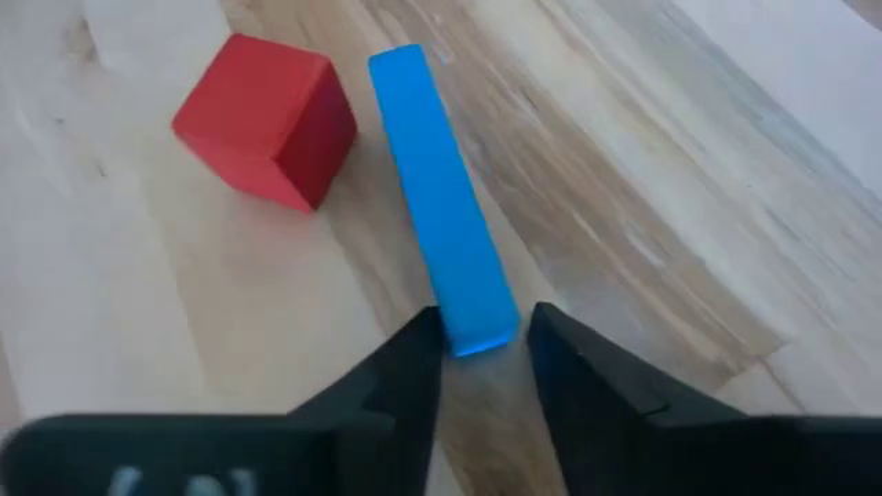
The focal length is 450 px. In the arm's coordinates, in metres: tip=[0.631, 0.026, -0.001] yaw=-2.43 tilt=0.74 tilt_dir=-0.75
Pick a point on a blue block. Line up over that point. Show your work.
Blue block: at (440, 248)
Spot straight below the gripper: (486, 328)
Offset right in the picture ≈ -0.008 m
Offset up in the picture ≈ 0.008 m
Picture right, in the arm's axes = (cos(yaw), sin(yaw)) = (cos(-2.43), sin(-2.43)) = (-0.757, -0.653)
Picture up, in the arm's axes = (-sin(yaw), cos(yaw)) = (0.653, -0.757)
Move = offset right × picture right + offset up × picture up = -0.008 × (-0.757, -0.653) + 0.008 × (0.653, -0.757) = (0.011, -0.001) m
Target = tip + move = (0.631, 0.026) + (0.011, -0.001) = (0.642, 0.025) m
Length of the move = √(0.011² + (-0.001)²) = 0.011 m
Lined up before the move (within 0.02 m)? 0.011 < 0.02, so yes
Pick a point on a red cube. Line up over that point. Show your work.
Red cube: at (265, 117)
Spot straight below the gripper: (486, 328)
Offset right in the picture ≈ -0.043 m
Offset up in the picture ≈ 0.036 m
Picture right, in the arm's axes = (cos(yaw), sin(yaw)) = (cos(-2.43), sin(-2.43)) = (-0.757, -0.653)
Picture up, in the arm's axes = (-sin(yaw), cos(yaw)) = (0.653, -0.757)
Move = offset right × picture right + offset up × picture up = -0.043 × (-0.757, -0.653) + 0.036 × (0.653, -0.757) = (0.056, 0.001) m
Target = tip + move = (0.631, 0.026) + (0.056, 0.001) = (0.687, 0.027) m
Length of the move = √(0.056² + 0.001²) = 0.056 m
Lined up before the move (within 0.02 m)? 0.056 ≥ 0.02, so no
